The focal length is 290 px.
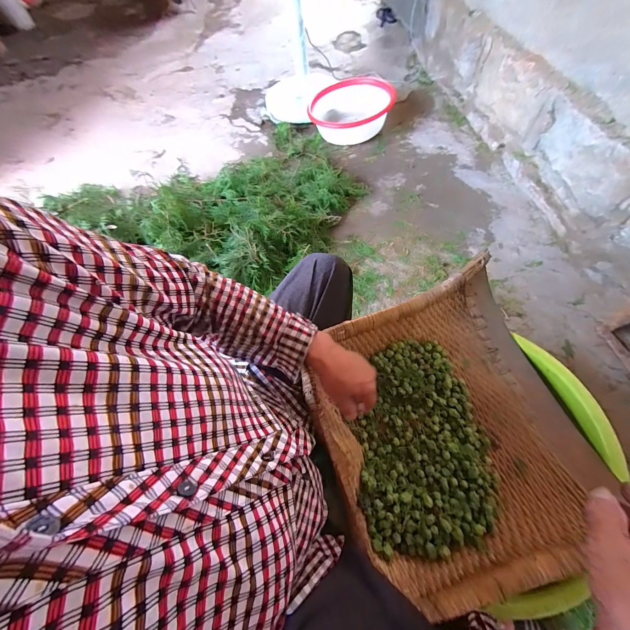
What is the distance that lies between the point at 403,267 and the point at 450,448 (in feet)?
1.896

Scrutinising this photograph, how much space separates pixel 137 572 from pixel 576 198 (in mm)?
1216

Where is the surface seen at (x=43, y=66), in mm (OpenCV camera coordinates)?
(-1730, -1586, 1841)

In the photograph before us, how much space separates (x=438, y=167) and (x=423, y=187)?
0.126m

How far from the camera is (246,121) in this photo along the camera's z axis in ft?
4.600

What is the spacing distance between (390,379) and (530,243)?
2.427 ft

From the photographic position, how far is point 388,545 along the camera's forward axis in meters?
0.419

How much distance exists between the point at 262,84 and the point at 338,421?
5.939 feet

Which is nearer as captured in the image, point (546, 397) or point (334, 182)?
point (546, 397)

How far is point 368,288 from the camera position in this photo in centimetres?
88.5

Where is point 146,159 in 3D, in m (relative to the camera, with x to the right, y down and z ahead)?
(-0.755, -0.698, 1.292)

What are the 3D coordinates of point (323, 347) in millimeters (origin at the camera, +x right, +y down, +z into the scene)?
(12, 42, 373)

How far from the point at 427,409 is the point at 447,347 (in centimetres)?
13.0

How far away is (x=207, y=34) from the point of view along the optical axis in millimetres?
1862

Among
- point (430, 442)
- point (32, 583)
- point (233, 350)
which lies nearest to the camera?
point (32, 583)

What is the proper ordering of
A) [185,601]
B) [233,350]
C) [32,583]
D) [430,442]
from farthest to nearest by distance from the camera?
[430,442], [233,350], [185,601], [32,583]

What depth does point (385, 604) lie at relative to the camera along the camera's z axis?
0.303m

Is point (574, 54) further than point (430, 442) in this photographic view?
Yes

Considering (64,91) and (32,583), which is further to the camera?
(64,91)

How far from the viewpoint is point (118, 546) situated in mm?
146

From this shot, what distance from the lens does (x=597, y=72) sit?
791 mm

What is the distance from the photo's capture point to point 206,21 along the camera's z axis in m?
1.945

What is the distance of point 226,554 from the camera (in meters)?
0.199
